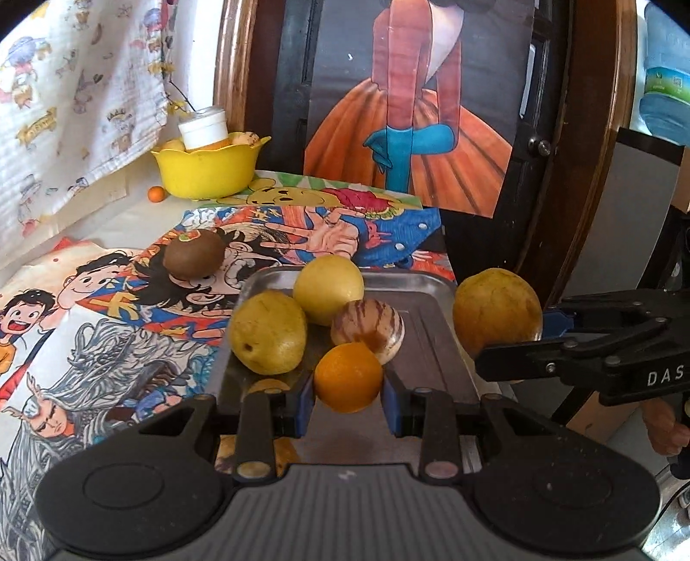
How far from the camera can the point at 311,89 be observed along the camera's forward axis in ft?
2.383

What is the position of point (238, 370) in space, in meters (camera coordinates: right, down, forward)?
(-0.076, 0.049, 0.208)

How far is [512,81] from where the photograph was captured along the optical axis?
2.229 ft

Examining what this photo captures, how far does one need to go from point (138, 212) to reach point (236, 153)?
0.198 m

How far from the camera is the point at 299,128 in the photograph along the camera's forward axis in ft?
2.589

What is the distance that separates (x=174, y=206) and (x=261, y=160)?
0.423 metres

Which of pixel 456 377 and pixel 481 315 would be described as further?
pixel 456 377

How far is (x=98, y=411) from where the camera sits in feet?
0.510

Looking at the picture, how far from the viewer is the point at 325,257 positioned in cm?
26.3

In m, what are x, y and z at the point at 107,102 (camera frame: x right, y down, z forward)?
(-0.354, -0.290, 0.298)

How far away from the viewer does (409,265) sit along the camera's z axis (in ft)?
1.204

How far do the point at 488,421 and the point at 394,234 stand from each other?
34.1cm

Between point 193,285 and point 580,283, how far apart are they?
83.3cm

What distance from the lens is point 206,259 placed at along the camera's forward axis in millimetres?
287

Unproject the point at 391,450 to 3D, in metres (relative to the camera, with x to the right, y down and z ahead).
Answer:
(0.026, 0.091, 0.177)

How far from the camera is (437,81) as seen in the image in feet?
2.308

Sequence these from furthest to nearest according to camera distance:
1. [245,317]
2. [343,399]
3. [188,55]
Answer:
[188,55] > [245,317] > [343,399]

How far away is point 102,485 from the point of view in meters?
0.041

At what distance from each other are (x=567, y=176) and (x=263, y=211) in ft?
2.706

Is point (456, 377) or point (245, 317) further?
point (456, 377)

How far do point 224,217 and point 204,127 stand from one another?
17.5 centimetres

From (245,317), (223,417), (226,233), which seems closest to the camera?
(223,417)
